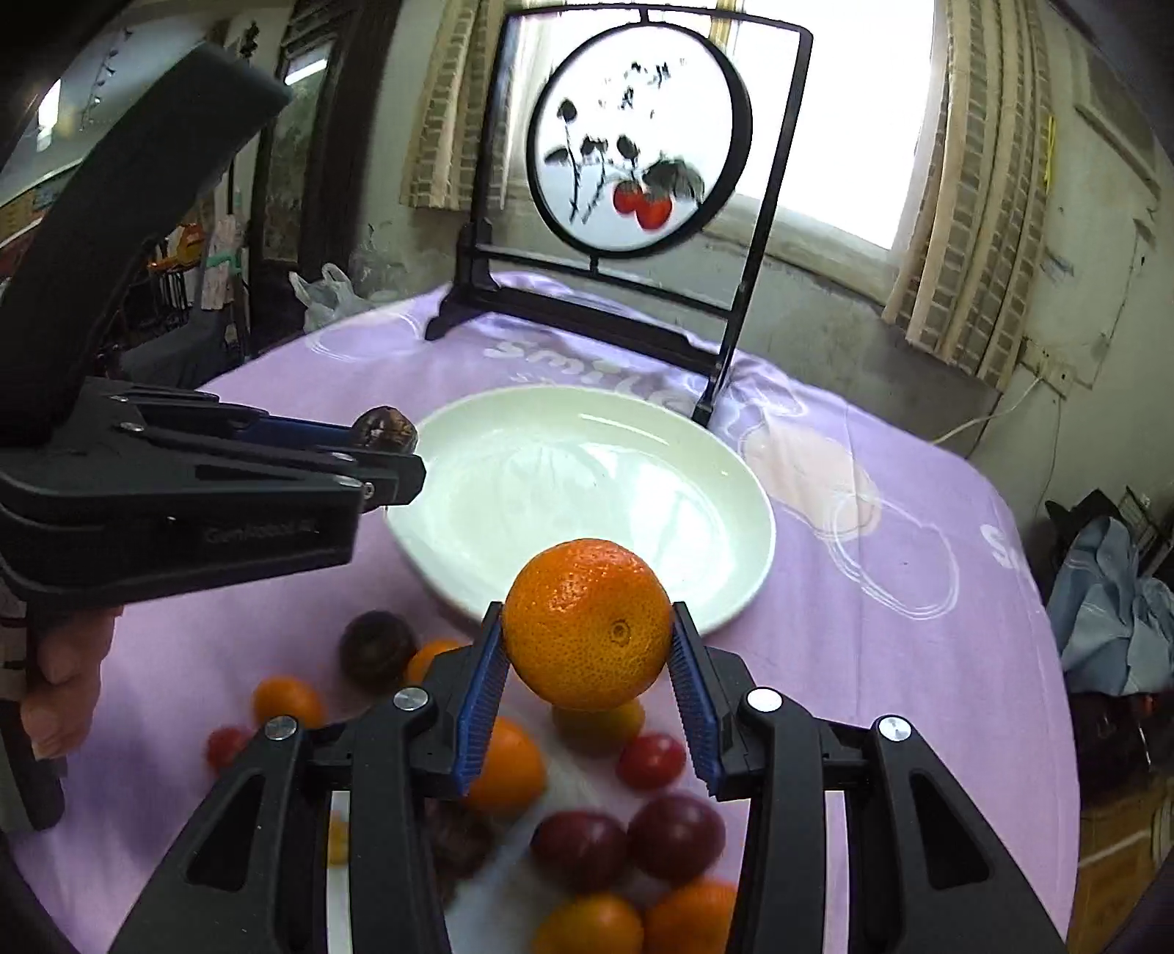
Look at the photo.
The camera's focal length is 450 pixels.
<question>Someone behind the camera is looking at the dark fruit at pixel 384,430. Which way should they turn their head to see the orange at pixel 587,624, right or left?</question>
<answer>Right.</answer>
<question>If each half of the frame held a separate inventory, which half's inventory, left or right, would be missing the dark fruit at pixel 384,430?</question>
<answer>Right.</answer>
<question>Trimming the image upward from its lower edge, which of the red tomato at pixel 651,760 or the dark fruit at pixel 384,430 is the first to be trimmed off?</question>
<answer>The red tomato.</answer>
